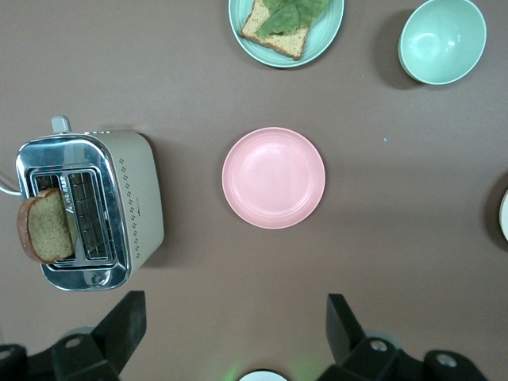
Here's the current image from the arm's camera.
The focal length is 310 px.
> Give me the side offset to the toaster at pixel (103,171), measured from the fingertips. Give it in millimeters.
It's 214 mm to the left.
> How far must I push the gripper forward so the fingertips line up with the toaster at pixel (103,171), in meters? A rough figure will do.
Roughly 0.29 m.
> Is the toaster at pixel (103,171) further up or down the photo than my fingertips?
The toaster at pixel (103,171) is further up in the photo.
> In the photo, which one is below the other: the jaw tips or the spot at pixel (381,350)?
In the photo, the spot at pixel (381,350) is below the jaw tips.
